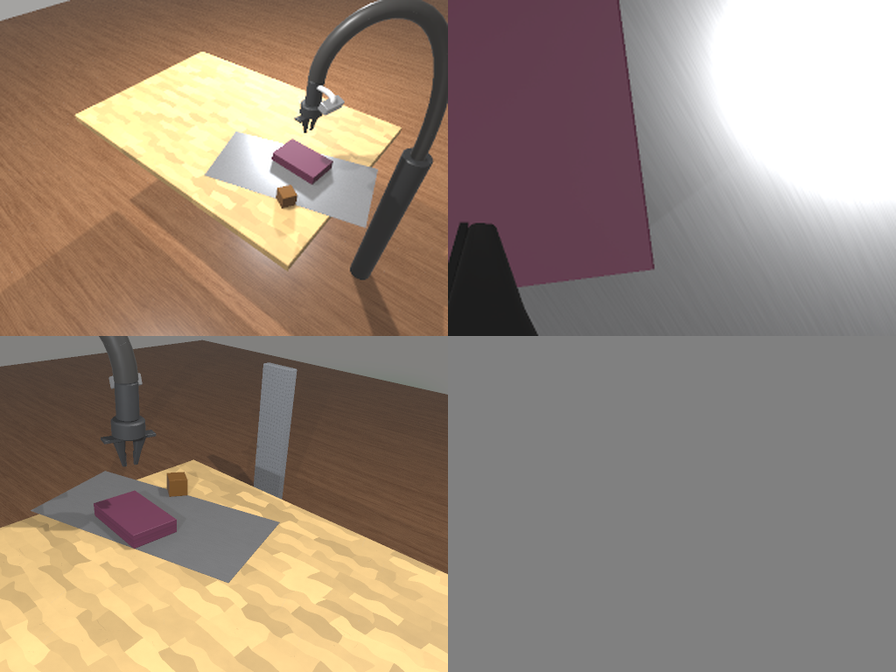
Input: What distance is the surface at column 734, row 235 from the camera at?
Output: It's 12.3 in away.
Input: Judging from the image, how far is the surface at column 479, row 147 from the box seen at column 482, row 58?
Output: It comes to 1.3 in.
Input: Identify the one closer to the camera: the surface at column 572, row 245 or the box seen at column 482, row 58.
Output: The box seen at column 482, row 58, by the look of it.
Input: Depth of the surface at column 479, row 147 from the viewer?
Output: Somewhere near 9.7 in.
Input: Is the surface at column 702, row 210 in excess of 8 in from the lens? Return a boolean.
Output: true
